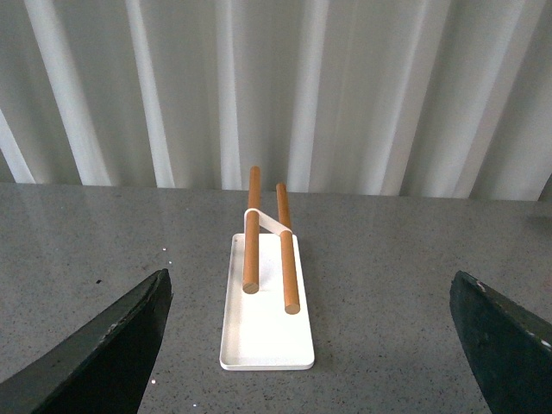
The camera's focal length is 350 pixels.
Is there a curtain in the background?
Yes, there is.
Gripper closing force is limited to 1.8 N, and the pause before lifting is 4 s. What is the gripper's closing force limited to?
The closing force is limited to 1.8 N.
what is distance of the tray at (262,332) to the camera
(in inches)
16 inches.
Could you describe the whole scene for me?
Two brown rods joined by a pale pinkish band rest on a white tray, with their far ends extending past its edge. The tray sits on a dark grey, speckled surface in front of a pale grey pleated curtain. Two dark gripper fingers reach in from the left and right sides.
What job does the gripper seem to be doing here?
It seems to be getting ready to pick up the banded rods or the tray they rest on.
